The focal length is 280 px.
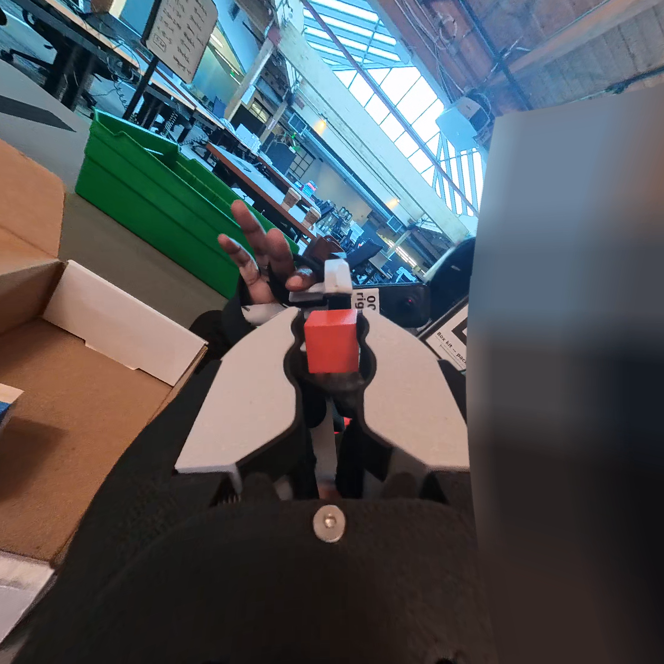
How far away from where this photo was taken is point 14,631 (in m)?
0.105

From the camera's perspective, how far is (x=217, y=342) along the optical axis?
29.6 centimetres

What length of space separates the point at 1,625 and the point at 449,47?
187.89 inches

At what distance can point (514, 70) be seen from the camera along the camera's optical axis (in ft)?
9.464

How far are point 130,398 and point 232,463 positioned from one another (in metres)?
0.189

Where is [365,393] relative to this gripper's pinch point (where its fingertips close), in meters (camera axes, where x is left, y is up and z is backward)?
(-0.010, -0.027, 0.063)

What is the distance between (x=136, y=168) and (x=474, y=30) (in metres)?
4.393

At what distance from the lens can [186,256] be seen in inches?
15.31

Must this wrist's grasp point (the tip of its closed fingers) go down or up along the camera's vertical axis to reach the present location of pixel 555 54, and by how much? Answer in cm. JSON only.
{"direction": "up", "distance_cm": 247.0}

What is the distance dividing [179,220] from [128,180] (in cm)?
6.7

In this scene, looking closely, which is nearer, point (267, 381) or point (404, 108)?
point (267, 381)

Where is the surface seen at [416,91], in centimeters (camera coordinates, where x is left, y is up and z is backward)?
(-138.1, 394.6, -457.0)

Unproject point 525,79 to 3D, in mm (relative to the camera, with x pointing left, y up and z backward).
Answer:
(-2078, 2717, -2992)

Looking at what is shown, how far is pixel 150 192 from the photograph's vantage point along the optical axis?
34.8 centimetres

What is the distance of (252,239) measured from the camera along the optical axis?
252 mm

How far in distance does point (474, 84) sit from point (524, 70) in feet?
1.958

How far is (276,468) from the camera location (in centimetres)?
7.1

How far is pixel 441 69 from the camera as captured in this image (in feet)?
10.739

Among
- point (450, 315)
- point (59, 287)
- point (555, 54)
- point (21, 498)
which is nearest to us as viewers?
point (21, 498)

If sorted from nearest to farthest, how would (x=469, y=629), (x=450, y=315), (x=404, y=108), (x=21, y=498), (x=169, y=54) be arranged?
(x=469, y=629) → (x=21, y=498) → (x=450, y=315) → (x=169, y=54) → (x=404, y=108)

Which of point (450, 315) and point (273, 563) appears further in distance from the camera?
point (450, 315)

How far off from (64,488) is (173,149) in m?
0.539

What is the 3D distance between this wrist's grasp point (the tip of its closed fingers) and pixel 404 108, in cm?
631.5

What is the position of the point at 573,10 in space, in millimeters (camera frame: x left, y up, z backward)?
(-1988, 2646, -2296)

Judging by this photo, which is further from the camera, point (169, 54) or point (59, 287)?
point (169, 54)

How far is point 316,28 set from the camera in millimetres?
4942

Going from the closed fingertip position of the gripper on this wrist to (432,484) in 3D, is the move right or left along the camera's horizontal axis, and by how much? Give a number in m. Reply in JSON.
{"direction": "right", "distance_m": 0.023}
